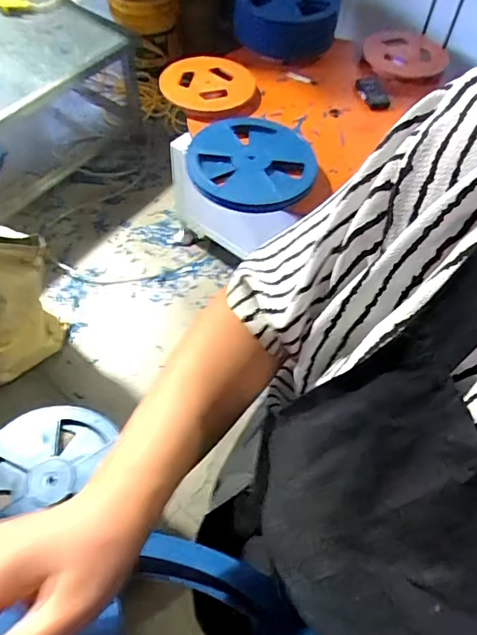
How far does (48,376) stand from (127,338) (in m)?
0.239

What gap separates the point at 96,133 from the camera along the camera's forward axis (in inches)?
68.72

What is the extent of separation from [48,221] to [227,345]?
1459 mm

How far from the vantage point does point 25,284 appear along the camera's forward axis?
3.738 ft

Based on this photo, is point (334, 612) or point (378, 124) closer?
point (334, 612)

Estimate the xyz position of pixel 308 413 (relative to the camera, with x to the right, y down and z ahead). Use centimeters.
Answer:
(4.2, 5.8, 29.8)

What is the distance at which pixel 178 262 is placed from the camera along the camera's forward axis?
1.589 m

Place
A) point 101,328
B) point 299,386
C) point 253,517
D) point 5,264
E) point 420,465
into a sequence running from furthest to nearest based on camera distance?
point 101,328, point 5,264, point 253,517, point 299,386, point 420,465

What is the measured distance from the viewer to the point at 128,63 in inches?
62.49

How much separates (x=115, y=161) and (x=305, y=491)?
5.246ft

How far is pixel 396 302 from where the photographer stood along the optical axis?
0.275 m

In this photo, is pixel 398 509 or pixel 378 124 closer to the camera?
pixel 398 509

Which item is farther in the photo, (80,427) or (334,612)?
(80,427)

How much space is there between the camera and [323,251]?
0.974 ft

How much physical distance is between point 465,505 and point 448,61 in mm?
1570

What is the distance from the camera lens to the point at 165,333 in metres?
1.479

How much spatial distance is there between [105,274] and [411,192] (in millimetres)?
1406

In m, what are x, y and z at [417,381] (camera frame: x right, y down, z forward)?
(0.086, 0.031, 0.238)

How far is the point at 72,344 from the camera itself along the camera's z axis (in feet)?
4.737

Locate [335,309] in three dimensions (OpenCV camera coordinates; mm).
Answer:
(58, -5, 297)

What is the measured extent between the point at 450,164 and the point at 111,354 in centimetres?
130.5

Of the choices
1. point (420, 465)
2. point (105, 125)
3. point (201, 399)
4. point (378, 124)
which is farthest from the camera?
point (105, 125)

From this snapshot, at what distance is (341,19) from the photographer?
4.472ft
